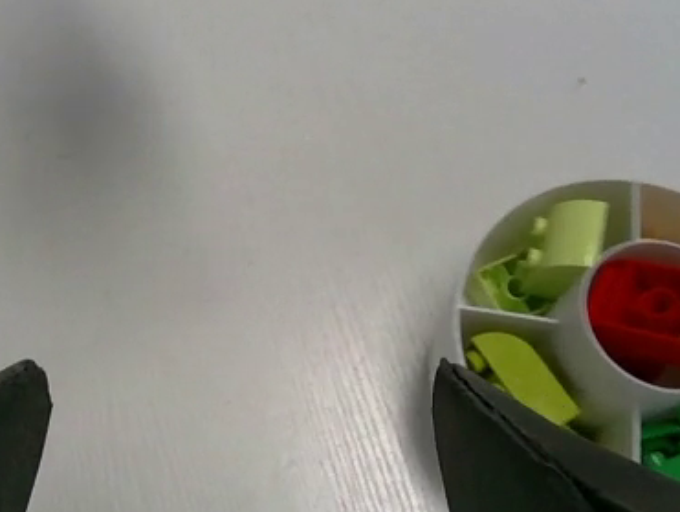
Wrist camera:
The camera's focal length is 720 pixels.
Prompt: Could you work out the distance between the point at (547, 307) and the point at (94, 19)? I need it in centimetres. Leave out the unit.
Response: 35.2

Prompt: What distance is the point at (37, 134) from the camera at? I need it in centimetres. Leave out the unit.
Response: 44.1

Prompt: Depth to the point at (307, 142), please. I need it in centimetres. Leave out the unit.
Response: 44.8

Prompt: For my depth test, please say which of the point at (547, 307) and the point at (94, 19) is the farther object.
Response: point at (94, 19)

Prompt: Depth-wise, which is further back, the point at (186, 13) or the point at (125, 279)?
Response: point at (186, 13)

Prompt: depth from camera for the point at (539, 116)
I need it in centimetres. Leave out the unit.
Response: 46.4

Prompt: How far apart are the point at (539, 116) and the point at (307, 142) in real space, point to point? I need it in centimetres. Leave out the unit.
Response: 14.6

